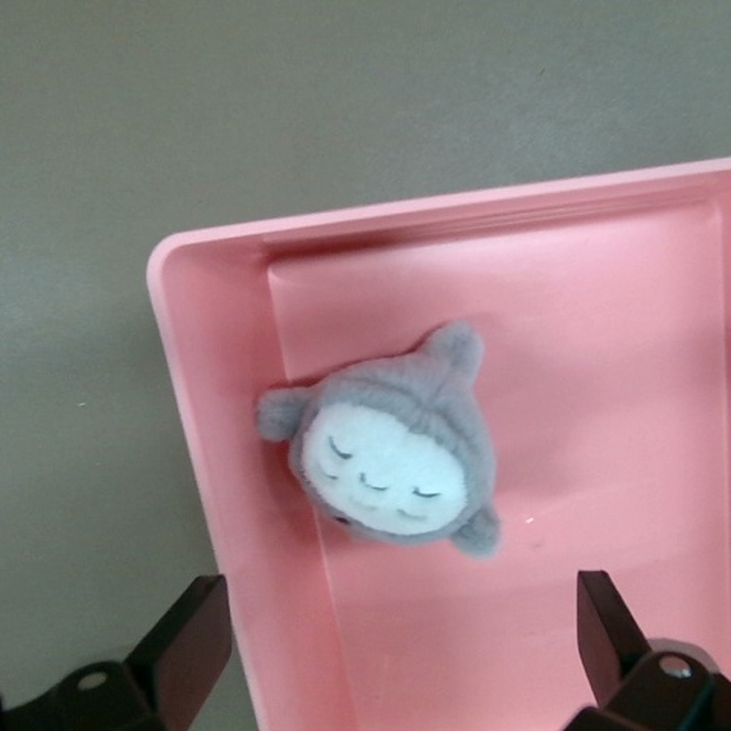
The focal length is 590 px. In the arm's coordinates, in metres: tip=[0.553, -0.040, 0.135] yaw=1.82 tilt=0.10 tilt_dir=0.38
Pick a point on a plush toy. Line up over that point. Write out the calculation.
Plush toy: at (389, 440)
Spot straight below the gripper: (409, 489)
Gap right in the image ≈ -0.007 m
Gap up in the image ≈ 0.019 m
Image right, in the arm's axes = (cos(yaw), sin(yaw)) = (cos(1.82), sin(1.82)) = (-0.247, 0.969)
Image up, in the arm's axes = (-sin(yaw), cos(yaw)) = (-0.969, -0.247)
Move = gap right × image right + gap up × image up = -0.007 × (-0.247, 0.969) + 0.019 × (-0.969, -0.247) = (-0.017, -0.011) m
Target = tip + move = (0.553, -0.040) + (-0.017, -0.011) = (0.536, -0.051) m
Length of the move = √((-0.017)² + (-0.011)²) = 0.02025 m
Lined up to begin with (within 0.02 m)? 0.02025 ≥ 0.02, so no
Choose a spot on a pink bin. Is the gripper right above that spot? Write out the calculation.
Pink bin: at (690, 323)
Spot straight below the gripper: (409, 489)
Gap right in the image ≈ 0.137 m
Gap up in the image ≈ 0.052 m
Image right, in the arm's axes = (cos(yaw), sin(yaw)) = (cos(1.82), sin(1.82)) = (-0.247, 0.969)
Image up, in the arm's axes = (-sin(yaw), cos(yaw)) = (-0.969, -0.247)
Move = gap right × image right + gap up × image up = 0.137 × (-0.247, 0.969) + 0.052 × (-0.969, -0.247) = (-0.084, 0.120) m
Target = tip + move = (0.553, -0.040) + (-0.084, 0.120) = (0.469, 0.080) m
Length of the move = √((-0.084)² + 0.120²) = 0.146 m
Lined up (within 0.02 m)? 0.146 ≥ 0.02, so no
